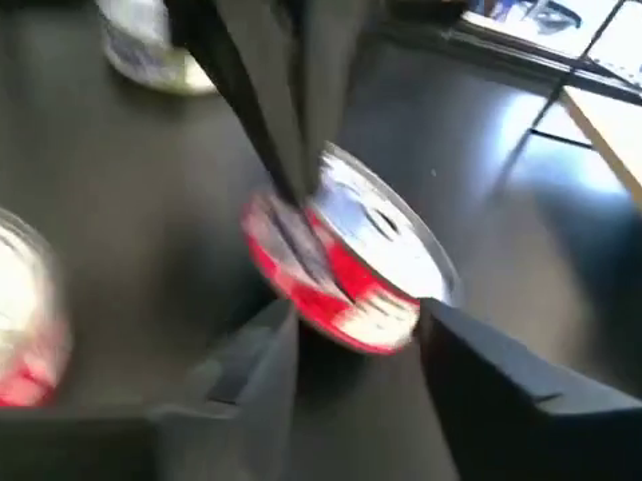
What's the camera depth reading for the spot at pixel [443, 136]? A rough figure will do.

352 mm

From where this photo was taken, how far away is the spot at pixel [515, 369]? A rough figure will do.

68 mm

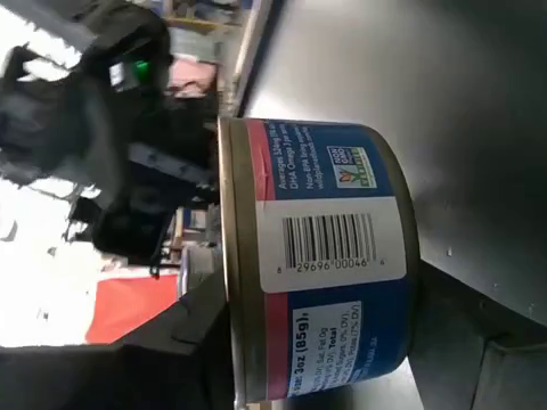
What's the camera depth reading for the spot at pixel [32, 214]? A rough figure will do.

3773 mm

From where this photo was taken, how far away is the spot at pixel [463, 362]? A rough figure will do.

64 mm

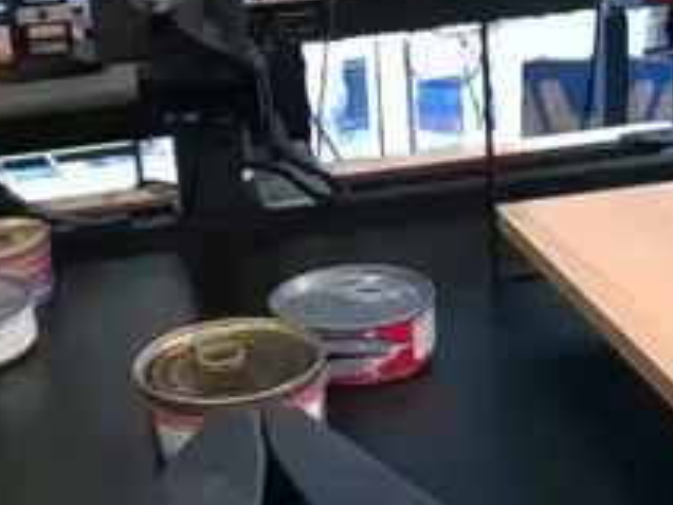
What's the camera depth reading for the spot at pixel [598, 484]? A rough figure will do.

432 mm

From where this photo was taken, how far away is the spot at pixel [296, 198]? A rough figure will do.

803 mm

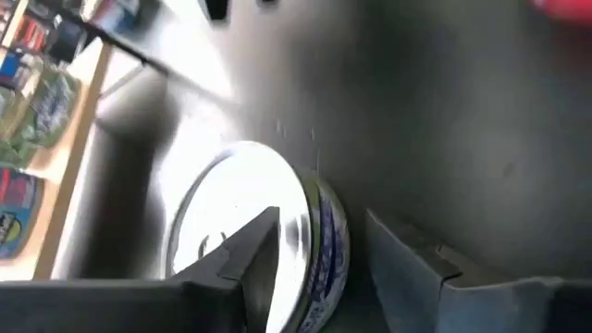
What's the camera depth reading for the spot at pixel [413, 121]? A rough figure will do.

123 mm

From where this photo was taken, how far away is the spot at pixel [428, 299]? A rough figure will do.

64 mm

